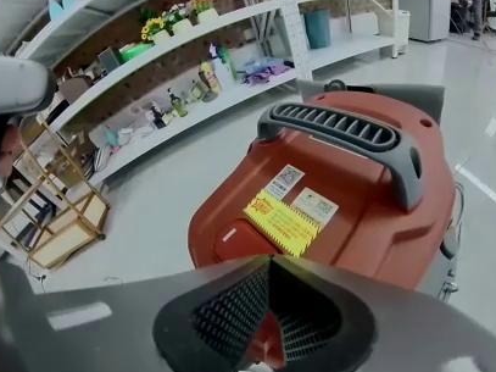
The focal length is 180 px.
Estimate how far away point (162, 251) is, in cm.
63.4
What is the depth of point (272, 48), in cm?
137.1
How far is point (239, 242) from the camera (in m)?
0.128
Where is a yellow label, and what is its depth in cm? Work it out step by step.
Location: (284, 225)
Edges: (270, 237), (290, 207)
Size in pixels = sqrt((290 - 270)^2 + (237 - 207)^2) = 36 px
Real size ≈ 2.6 cm
Depth = focal length * real size / size in pixels = 180 * 2.6 / 36 = 13.0 cm
